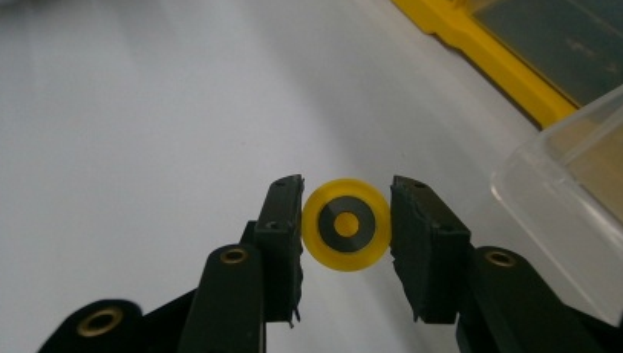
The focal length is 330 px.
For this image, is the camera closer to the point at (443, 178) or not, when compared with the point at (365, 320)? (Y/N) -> N
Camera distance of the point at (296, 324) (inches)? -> 6.8 inches
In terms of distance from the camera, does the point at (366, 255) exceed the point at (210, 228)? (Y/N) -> N
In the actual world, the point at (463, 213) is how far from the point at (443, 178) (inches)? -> 0.9 inches
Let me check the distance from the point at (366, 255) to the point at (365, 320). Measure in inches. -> 4.0 inches
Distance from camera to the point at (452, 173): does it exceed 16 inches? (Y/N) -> N
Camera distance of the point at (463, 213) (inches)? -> 7.5 inches
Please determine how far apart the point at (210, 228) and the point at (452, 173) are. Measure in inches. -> 5.9 inches
